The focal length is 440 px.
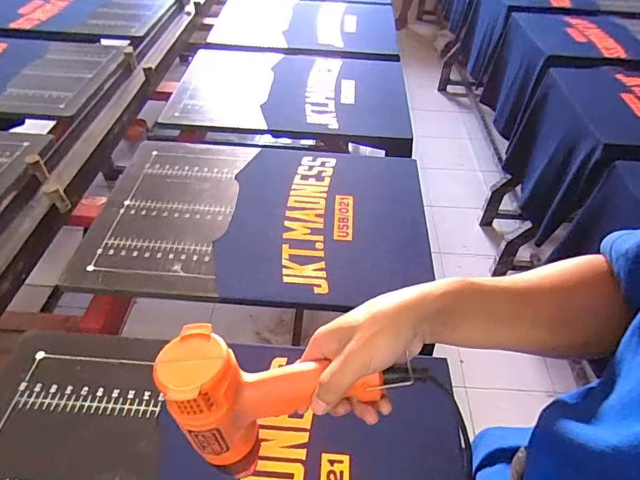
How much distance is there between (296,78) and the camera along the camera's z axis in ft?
4.00

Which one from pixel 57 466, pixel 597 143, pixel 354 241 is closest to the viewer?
pixel 57 466

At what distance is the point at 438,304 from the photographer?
0.37m

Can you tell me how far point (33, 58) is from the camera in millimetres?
1236

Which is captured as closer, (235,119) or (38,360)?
(38,360)

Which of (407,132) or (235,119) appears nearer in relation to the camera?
(407,132)

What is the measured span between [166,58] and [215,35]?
0.909 feet

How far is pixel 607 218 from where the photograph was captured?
1.16 m

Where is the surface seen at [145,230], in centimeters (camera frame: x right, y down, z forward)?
(-31.2, -1.8, 78.5)

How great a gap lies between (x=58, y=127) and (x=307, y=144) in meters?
0.61

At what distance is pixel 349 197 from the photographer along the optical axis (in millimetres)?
867

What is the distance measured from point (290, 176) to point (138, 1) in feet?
3.78

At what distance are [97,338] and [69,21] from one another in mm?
1481

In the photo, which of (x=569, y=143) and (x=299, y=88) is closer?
(x=299, y=88)

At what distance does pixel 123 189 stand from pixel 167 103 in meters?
0.39

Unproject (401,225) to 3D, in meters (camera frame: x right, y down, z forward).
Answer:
(0.155, -0.028, 0.829)

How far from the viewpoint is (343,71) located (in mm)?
1255

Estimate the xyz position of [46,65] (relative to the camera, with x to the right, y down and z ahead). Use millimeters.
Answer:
(-772, -495, 1223)

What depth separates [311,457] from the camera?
52.8 cm

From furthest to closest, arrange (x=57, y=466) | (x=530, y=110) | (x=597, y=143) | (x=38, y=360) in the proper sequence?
1. (x=530, y=110)
2. (x=597, y=143)
3. (x=38, y=360)
4. (x=57, y=466)

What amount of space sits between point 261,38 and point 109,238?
3.601 feet

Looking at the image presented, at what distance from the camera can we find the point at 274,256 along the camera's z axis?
75.3 centimetres

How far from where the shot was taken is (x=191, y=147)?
952 mm
